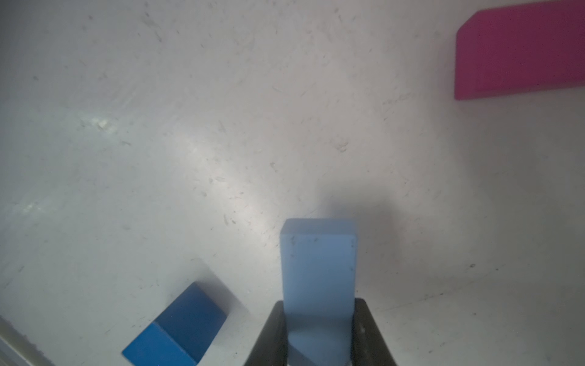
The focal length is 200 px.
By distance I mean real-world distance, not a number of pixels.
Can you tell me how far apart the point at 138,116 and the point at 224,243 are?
0.08 metres

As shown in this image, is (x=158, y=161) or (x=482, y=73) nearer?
(x=482, y=73)

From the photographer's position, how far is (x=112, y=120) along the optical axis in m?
0.11

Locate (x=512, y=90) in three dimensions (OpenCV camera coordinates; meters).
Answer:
(0.087, -0.036, 0.083)

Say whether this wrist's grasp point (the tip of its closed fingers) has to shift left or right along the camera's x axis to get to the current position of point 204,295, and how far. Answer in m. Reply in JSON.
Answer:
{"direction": "left", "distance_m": 0.060}

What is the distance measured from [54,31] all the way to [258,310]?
6.83 inches

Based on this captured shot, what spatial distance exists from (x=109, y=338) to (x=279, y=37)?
0.658 feet

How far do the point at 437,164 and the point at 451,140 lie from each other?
0.01 m

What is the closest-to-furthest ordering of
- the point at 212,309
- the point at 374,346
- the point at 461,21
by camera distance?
the point at 374,346 → the point at 461,21 → the point at 212,309

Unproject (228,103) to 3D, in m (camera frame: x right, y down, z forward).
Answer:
(-0.034, -0.039, 0.103)

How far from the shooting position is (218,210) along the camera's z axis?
4.49 inches

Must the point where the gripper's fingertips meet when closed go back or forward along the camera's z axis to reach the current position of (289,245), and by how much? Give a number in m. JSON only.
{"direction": "back", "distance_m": 0.024}

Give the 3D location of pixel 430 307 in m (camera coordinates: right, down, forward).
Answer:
(0.076, 0.064, 0.116)

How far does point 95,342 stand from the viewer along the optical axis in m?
0.14

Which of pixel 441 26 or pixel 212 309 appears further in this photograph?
pixel 212 309

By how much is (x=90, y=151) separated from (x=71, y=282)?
0.08m

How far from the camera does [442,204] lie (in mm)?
105

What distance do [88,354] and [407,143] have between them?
237 millimetres

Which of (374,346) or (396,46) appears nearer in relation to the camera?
(374,346)

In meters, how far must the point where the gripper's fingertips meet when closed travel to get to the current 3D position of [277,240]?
0.03

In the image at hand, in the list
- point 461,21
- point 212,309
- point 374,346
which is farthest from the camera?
point 212,309

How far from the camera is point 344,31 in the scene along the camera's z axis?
94mm

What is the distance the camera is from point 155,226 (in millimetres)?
118

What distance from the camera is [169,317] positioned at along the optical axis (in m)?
0.10

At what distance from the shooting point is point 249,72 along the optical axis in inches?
3.94

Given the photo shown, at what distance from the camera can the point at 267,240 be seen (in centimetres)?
11.5

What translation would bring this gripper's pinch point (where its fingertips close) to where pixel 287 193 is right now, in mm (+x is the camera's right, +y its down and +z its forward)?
(-10, -47, 15)
